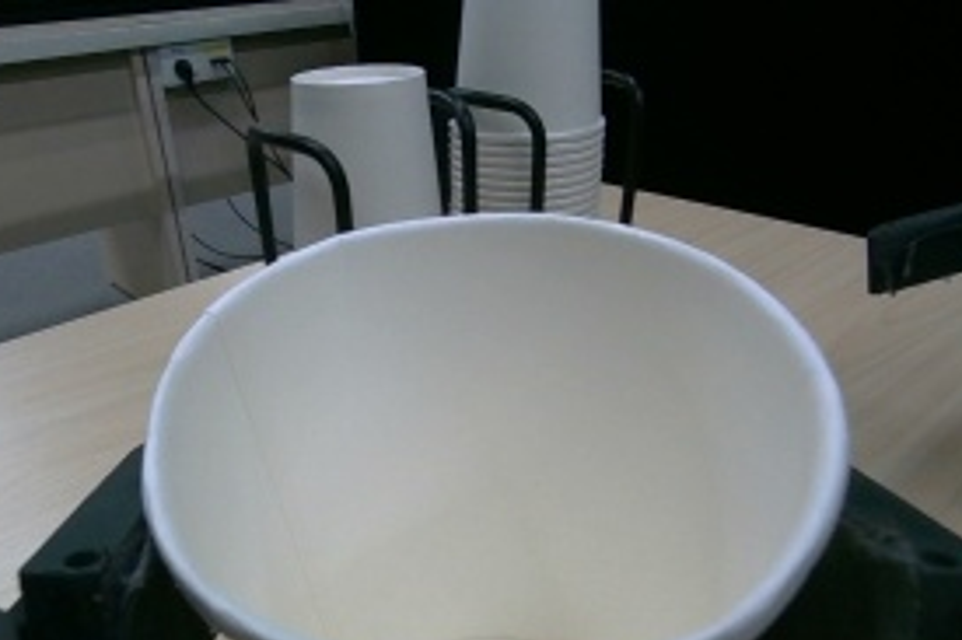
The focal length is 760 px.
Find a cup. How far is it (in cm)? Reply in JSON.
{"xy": [491, 508], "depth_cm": 12.1}
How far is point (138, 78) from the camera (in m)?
1.574
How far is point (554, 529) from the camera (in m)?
0.118
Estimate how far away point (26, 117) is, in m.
1.443
